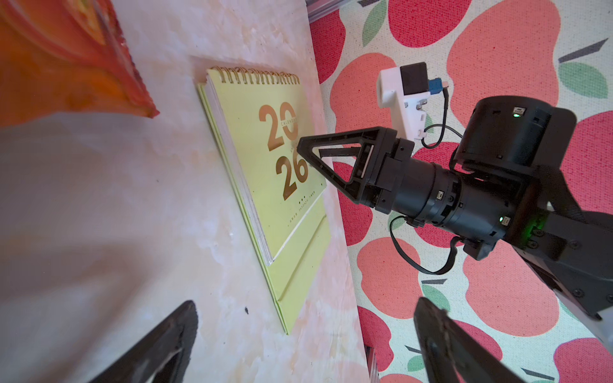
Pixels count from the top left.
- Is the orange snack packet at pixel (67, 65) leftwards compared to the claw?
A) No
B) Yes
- B
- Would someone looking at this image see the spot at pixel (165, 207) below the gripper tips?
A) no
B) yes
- A
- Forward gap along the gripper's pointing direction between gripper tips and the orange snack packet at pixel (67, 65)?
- 8 millimeters
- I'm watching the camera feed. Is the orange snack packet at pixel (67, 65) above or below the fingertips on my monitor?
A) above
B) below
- A
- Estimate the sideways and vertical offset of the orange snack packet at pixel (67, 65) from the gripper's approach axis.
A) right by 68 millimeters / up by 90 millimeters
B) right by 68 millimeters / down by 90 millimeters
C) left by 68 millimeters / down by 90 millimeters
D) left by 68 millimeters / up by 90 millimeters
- D
